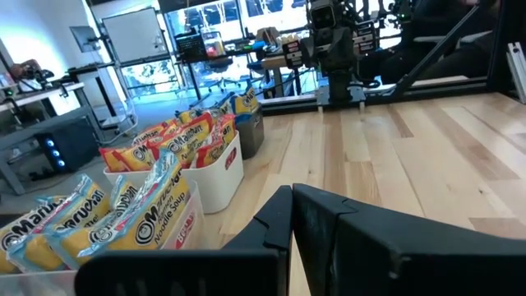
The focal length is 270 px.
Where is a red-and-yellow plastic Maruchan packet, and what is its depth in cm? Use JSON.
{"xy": [116, 165], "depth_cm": 42.1}
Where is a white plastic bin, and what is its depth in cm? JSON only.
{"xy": [218, 178], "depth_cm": 39.4}
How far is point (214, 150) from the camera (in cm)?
40.2
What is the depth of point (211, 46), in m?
3.076
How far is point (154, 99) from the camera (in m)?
3.653
